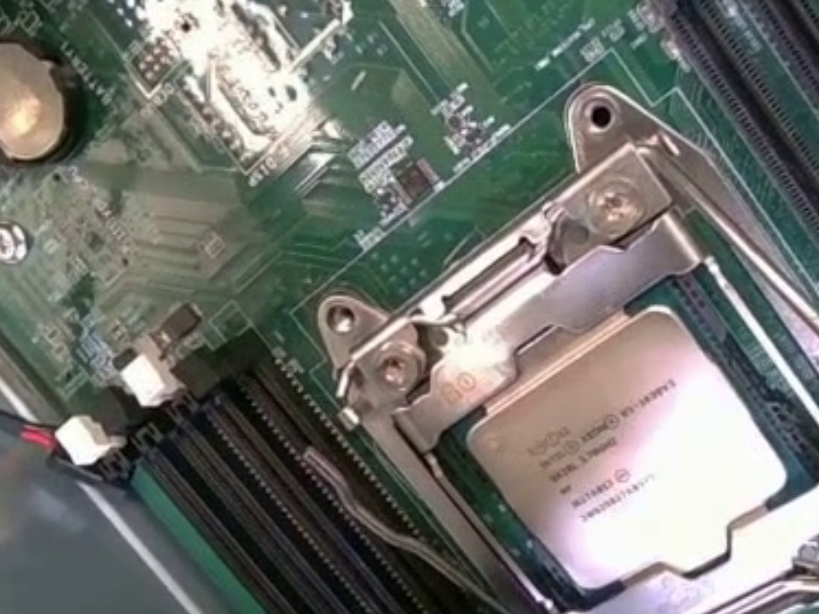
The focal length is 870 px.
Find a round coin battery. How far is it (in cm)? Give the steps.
Position in the image: (20, 99)
Edges: (20, 42), (20, 163)
Size in pixels = 163 - 42 = 121 px
Real size ~ 2.1 cm
Distance from the camera = focal length * real size / size in pixels = 870 * 2.1 / 121 = 15.1 cm
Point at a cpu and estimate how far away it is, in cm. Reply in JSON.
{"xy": [640, 446], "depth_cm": 14.6}
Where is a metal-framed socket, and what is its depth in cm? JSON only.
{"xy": [387, 369], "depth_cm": 15.4}
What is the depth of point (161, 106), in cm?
15.4
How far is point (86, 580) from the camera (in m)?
0.166
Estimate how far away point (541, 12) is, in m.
0.134
